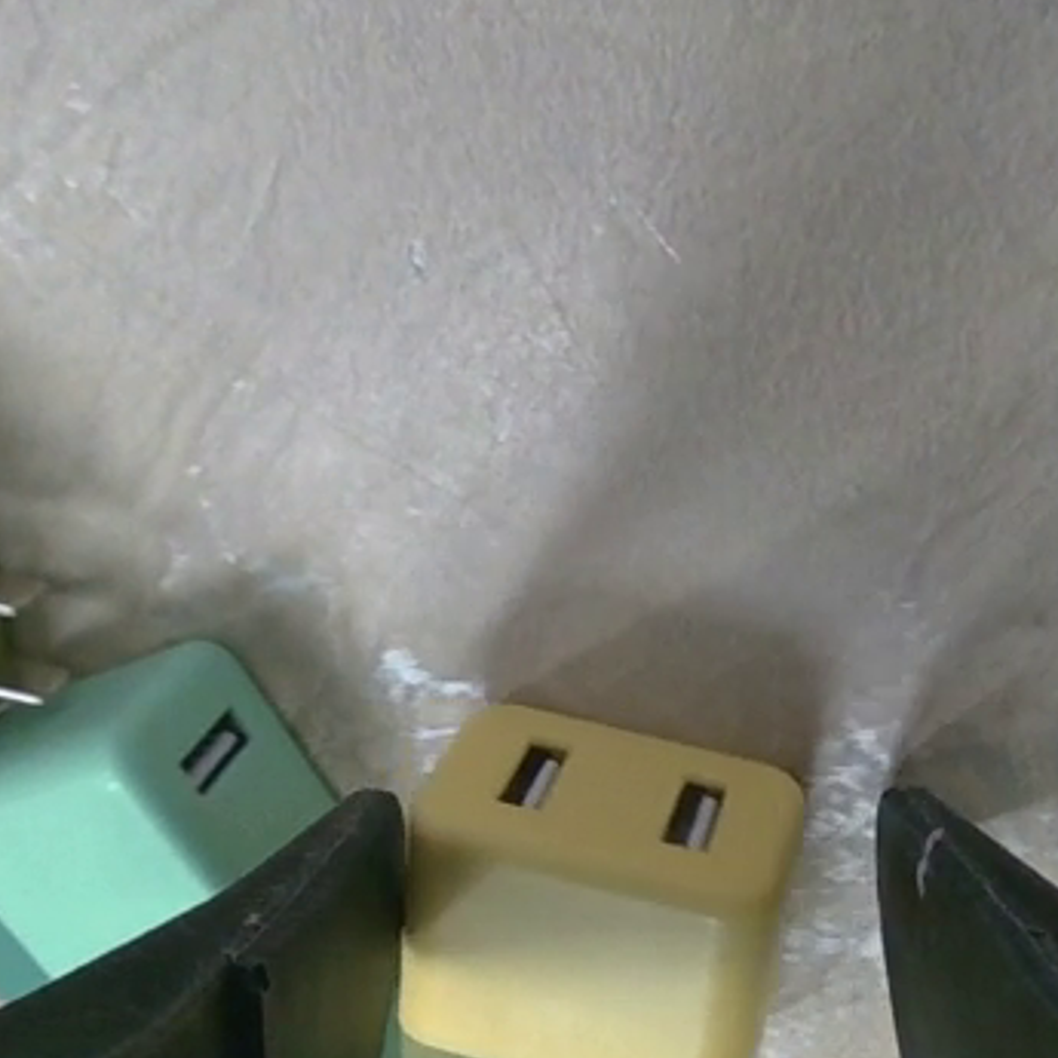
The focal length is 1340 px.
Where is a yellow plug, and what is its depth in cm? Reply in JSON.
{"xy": [596, 967], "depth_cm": 13.7}
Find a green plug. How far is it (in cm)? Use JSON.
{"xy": [99, 823], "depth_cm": 14.6}
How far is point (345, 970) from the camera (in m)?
0.117
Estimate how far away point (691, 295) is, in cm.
12.5
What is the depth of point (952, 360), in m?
0.122
